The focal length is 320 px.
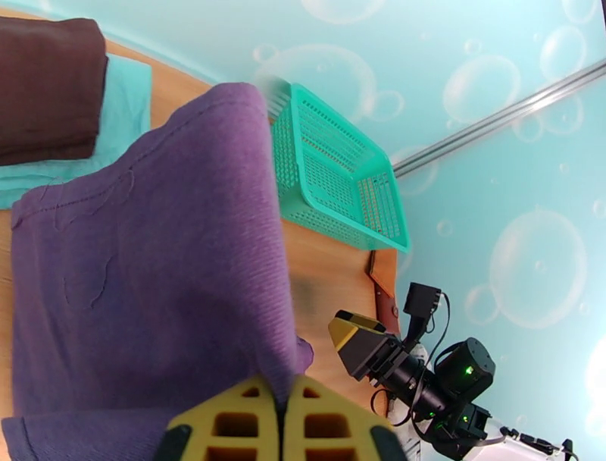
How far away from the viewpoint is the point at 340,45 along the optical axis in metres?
0.52

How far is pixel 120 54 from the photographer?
0.40 meters

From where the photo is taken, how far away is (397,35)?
1.609 feet

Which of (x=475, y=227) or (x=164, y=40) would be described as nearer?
(x=164, y=40)

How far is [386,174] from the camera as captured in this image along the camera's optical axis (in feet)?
2.40

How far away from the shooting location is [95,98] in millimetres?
283

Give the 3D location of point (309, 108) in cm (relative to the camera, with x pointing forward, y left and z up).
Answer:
(59.0, -5.0, 24.3)

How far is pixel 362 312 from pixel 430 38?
22.90 inches

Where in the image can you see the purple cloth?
(151, 258)

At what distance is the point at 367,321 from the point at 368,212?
0.40 m

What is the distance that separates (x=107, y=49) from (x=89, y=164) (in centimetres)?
24.7

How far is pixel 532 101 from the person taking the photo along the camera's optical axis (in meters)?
0.58

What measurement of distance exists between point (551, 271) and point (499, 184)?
0.876 ft

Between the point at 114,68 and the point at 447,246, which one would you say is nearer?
the point at 114,68

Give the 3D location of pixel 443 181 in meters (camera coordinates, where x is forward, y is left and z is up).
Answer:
(0.798, -0.445, 0.144)

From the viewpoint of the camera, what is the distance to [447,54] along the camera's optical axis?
0.52 meters

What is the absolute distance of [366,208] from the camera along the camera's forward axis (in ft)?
2.43

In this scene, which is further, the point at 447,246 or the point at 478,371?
the point at 447,246
